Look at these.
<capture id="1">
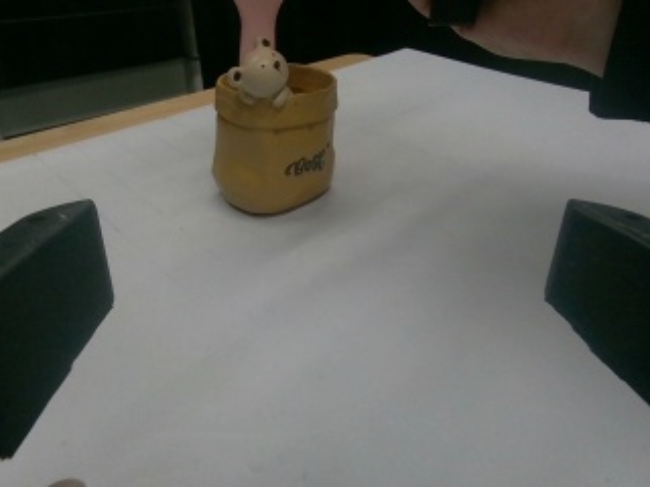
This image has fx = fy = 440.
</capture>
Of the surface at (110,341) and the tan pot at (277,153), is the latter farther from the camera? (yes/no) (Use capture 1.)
Yes.
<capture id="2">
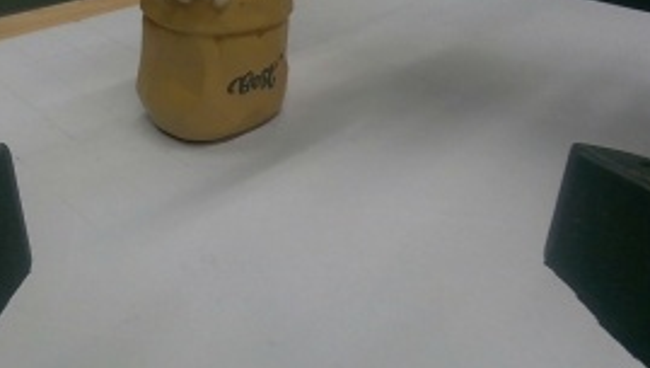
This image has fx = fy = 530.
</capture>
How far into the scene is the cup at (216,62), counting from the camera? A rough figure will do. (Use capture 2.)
25 centimeters.
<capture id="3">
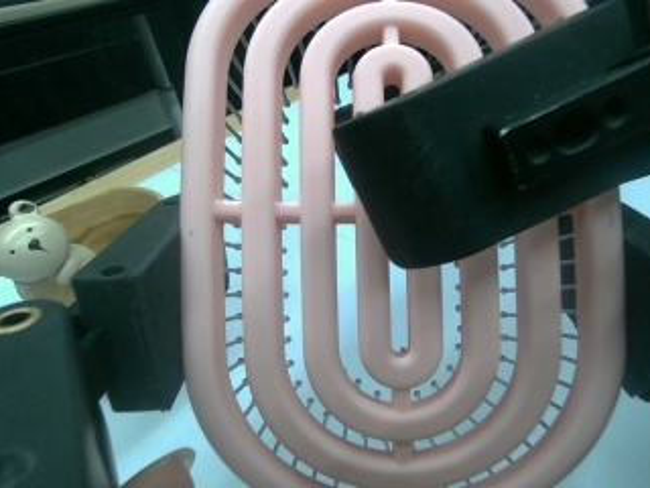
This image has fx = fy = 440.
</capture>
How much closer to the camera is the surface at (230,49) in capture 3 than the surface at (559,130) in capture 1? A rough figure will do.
35 centimeters.
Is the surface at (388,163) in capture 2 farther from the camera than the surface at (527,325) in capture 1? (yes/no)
Yes.
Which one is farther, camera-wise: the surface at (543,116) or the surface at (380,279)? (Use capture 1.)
The surface at (543,116).
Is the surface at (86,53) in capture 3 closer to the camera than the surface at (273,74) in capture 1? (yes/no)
No.
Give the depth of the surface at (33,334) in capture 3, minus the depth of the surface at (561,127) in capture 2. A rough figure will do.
-27 centimeters.
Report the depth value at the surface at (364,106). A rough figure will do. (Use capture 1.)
47 centimeters.
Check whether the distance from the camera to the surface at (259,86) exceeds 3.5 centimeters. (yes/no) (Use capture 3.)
Yes.
